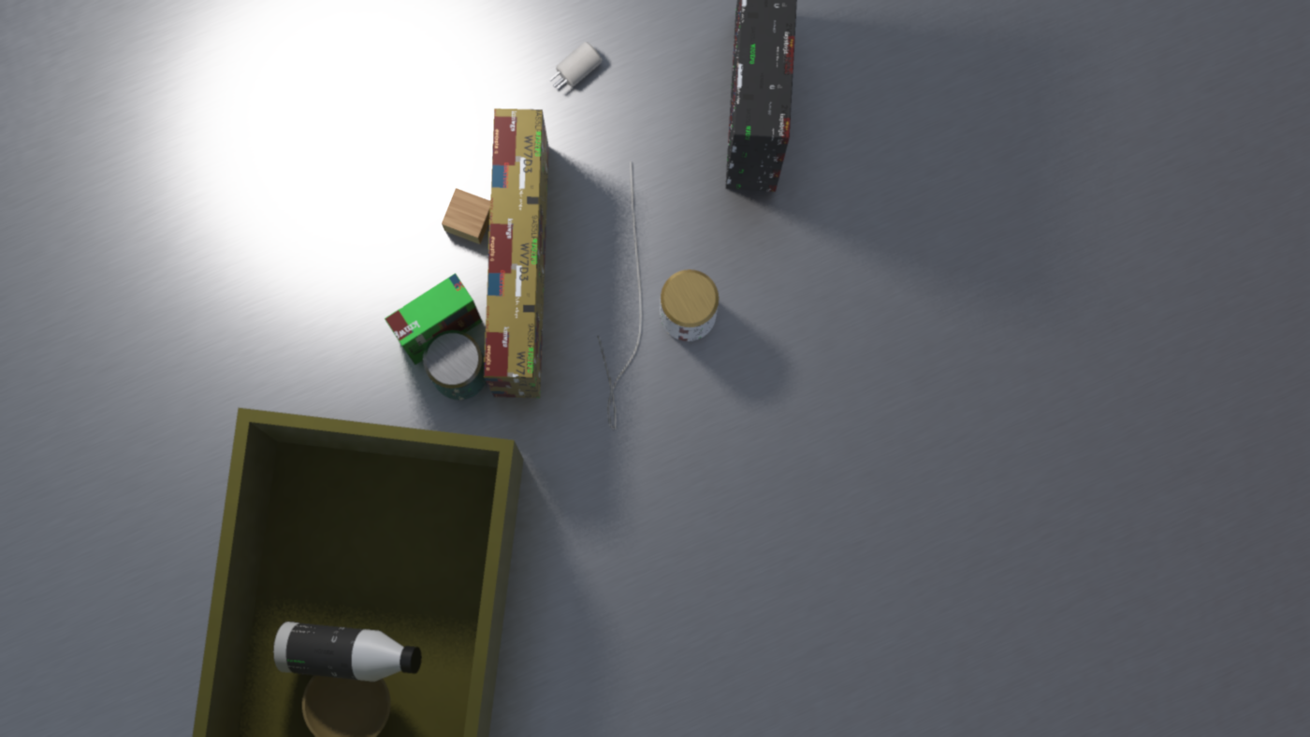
How far back from the lens is the charger at (576, 65)? Reply in plain English.
The distance between the lens and the charger at (576, 65) is 3.04 m.

How far from the camera would you say the can at (689, 305) is? Reply in plain English.
The can at (689, 305) lies at roughly 2.91 m from the camera.

In this picture, how far from the camera is the box at (516, 253)? Reply in plain English.
Looking through the camera, the box at (516, 253) is about 2.85 m away.

What's the z-distance of pixel (174, 10) from the camera? Reply in plain English.
Along the camera's viewing axis, pixel (174, 10) is 3.08 m out.

